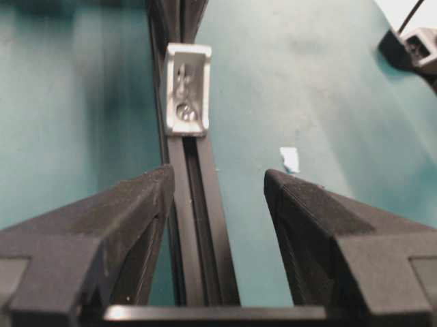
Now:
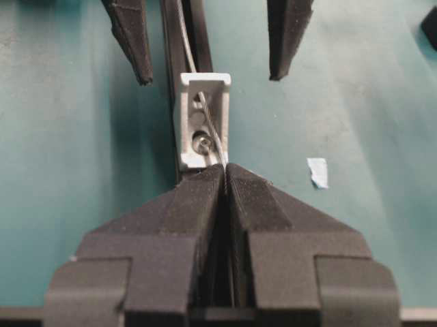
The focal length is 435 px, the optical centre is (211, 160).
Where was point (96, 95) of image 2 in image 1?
[86, 87]
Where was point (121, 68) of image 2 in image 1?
[109, 67]
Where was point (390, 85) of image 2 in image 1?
[353, 92]
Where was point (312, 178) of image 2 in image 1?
[284, 163]
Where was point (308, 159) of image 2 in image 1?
[281, 148]
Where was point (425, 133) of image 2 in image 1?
[386, 131]
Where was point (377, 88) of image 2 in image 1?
[341, 94]
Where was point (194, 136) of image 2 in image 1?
[179, 106]
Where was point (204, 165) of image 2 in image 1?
[187, 130]
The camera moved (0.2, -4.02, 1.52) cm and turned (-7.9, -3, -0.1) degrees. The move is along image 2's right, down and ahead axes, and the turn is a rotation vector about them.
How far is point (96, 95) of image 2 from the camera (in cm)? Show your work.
Match in image 1: (86, 87)
Lens distortion: small
Corrected for the turn = (86, 87) rotated by (7.9, 3, 0.1) degrees = (107, 25)
Disparity in y = 25 − 95 = -70 px
Pixels from centre = 25 − 160 = -135 px
Depth = (focal length × move down − pixels from centre × move ahead) / disparity = (435 × (-4.02) − (-135) × 1.52) / (-70) = (-1748.7 − (-205.2)) / (-70) = -1543.5 / (-70) = 22.1 cm
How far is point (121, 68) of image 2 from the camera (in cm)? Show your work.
Match in image 1: (109, 67)
Lens distortion: small
Corrected for the turn = (109, 67) rotated by (7.9, 3, 0.1) degrees = (129, 3)
Disparity in y = 3 − 68 = -65 px
Pixels from centre = 3 − 160 = -157 px
Depth = (focal length × move down − pixels from centre × move ahead) / disparity = (435 × (-4.02) − (-157) × 1.52) / (-65) = (-1748.7 − (-238.64)) / (-65) = -1510.06 / (-65) = 23.2 cm
